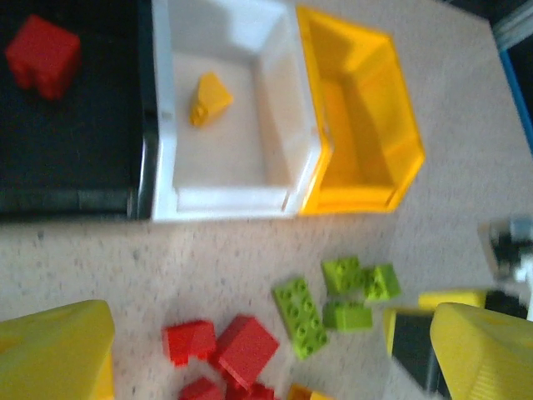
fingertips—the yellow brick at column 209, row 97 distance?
Approximately 220 millimeters
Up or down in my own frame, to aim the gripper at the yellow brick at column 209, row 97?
Up
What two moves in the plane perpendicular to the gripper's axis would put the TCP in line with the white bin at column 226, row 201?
Left by 35 millimeters; down by 41 millimeters
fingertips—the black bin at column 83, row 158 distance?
Approximately 217 millimeters
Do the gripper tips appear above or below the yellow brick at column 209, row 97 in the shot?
Below
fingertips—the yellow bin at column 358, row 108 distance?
Approximately 327 millimeters
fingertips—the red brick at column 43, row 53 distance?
Approximately 244 millimeters
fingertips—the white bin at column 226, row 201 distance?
Approximately 161 millimeters
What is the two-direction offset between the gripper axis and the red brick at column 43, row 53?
Left by 160 millimeters; up by 62 millimeters
